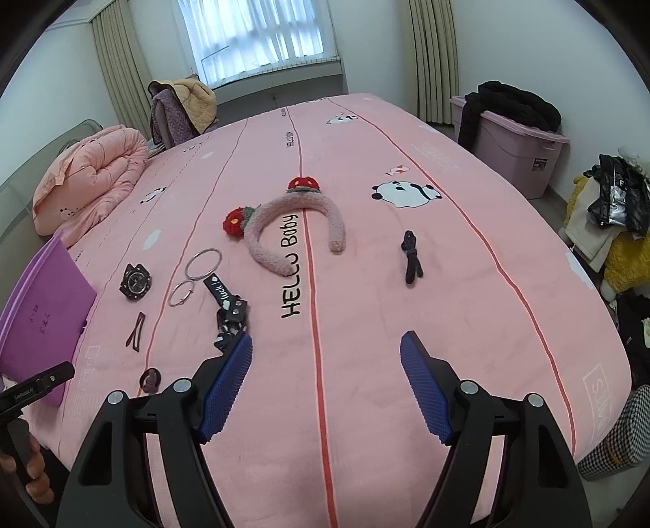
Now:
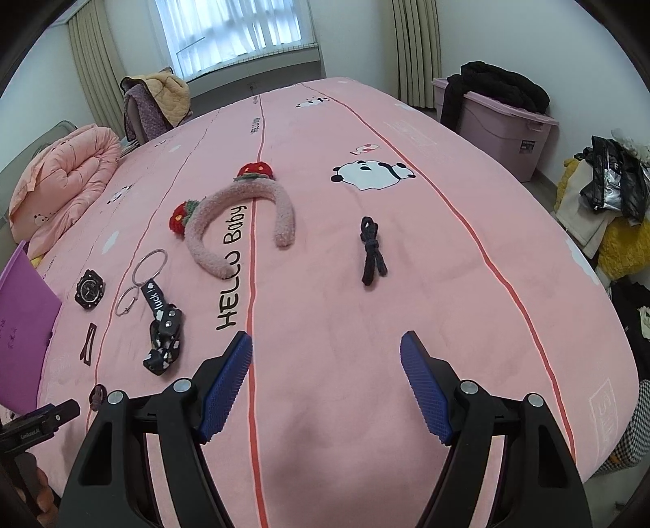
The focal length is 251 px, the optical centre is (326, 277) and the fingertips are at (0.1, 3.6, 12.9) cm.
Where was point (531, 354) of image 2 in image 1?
[534, 339]
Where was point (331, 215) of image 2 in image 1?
[376, 227]
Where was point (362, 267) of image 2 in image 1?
[404, 270]
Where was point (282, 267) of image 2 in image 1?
[337, 268]
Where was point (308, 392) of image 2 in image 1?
[368, 367]
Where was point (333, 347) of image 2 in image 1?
[386, 331]
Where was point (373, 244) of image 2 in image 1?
[413, 252]
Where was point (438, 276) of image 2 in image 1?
[463, 279]
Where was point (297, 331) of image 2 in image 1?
[356, 318]
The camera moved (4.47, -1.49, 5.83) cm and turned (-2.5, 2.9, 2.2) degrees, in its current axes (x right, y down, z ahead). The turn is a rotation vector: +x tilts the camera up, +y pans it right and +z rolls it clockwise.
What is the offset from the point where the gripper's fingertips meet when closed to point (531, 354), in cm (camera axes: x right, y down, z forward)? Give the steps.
Match in image 1: (534, 339)
Lens distortion: too large to triangulate
Estimated depth ≈ 15.0 cm
Right of the camera ≈ 17.3 cm
Down from the camera ≈ 6.5 cm
Offset = (right, down, depth) - fingertips = (17.3, 6.5, 15.0) - (0.1, 3.6, 12.9) = (17.2, 2.9, 2.1) cm
Between the fingers? no
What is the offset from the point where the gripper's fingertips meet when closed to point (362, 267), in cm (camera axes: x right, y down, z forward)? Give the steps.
Match in image 1: (404, 270)
Lens distortion: too large to triangulate
Estimated depth ≈ 23.9 cm
Right of the camera = (x - centre x) * depth / focal length = (362 - 326) * 23.9 / 251 = 3.4 cm
Down from the camera = (y - centre y) * depth / focal length = (267 - 277) * 23.9 / 251 = -1.0 cm
Offset = (right, down, depth) - fingertips = (3.4, -1.0, 23.9) - (0.1, 3.6, 12.9) = (3.3, -4.6, 11.0) cm
Between the fingers? no
